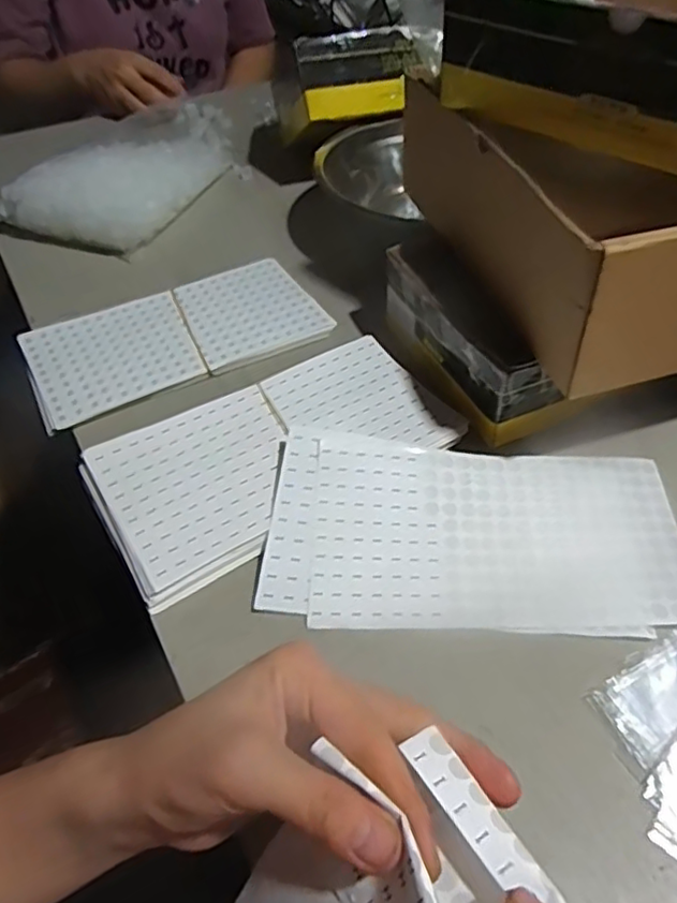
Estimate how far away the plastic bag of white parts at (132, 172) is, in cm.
71.1
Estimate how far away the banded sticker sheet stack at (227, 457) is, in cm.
43.9
